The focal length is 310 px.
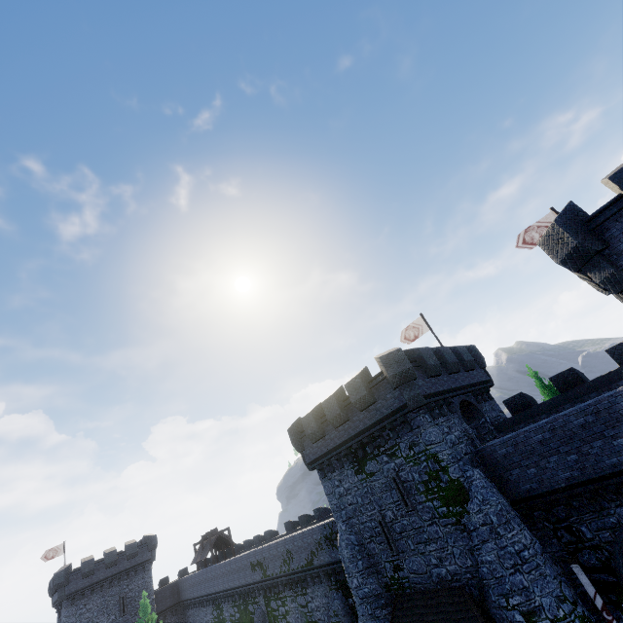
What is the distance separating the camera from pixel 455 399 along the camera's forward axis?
19203 millimetres

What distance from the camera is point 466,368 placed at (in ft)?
69.7

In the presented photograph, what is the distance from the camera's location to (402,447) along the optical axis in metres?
17.0

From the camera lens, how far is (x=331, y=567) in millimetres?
23984

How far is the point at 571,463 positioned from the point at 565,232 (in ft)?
33.5

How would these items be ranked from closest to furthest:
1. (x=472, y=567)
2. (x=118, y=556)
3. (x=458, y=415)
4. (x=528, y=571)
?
1. (x=528, y=571)
2. (x=472, y=567)
3. (x=458, y=415)
4. (x=118, y=556)

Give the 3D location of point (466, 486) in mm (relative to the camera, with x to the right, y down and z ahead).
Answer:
(7364, 8287, 14773)

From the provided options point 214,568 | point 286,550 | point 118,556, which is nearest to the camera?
point 286,550

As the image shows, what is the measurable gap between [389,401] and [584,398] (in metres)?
10.0

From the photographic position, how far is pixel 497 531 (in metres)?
13.4

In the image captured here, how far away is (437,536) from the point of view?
50.3ft

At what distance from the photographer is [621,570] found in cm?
1268

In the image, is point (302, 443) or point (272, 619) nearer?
point (302, 443)

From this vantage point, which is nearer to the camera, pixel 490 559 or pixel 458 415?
pixel 490 559

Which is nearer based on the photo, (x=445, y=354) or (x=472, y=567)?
(x=472, y=567)

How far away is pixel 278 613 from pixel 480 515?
87.4 ft

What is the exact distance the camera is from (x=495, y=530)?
13.5 meters

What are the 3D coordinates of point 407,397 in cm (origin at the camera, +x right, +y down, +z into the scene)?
(502, 451, 1631)

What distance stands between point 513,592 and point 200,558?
43.4 m

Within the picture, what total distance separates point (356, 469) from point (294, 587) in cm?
1718

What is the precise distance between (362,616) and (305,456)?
892cm

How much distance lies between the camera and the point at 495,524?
13.5 metres

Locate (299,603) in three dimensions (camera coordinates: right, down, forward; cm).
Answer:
(-106, 2537, 2711)
